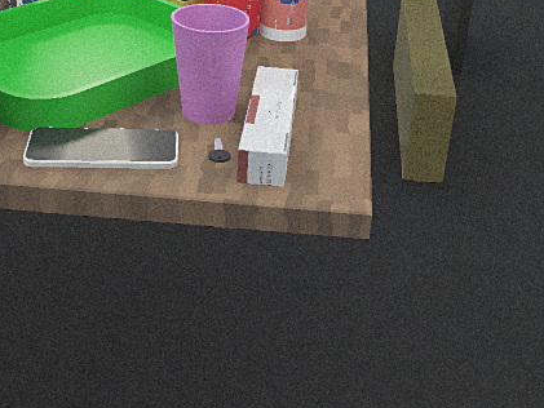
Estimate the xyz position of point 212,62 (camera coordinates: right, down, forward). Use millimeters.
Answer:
(-58, -140, 953)

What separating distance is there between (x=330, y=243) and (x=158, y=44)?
4.106 feet

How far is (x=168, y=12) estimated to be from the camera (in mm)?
1188

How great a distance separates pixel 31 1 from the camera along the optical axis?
1.181 meters

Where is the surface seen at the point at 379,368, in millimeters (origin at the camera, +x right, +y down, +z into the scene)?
(220, 339, 1963)

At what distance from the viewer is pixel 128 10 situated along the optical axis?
1.234 metres

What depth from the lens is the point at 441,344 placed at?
2039mm

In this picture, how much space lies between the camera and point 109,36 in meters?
1.173

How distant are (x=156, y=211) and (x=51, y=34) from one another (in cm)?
39.0

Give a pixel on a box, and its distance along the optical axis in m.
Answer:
[268,128], 0.919 m

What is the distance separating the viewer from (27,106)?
3.110ft

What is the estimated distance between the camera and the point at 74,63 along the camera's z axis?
109.9 centimetres

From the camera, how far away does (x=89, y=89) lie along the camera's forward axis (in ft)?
3.185
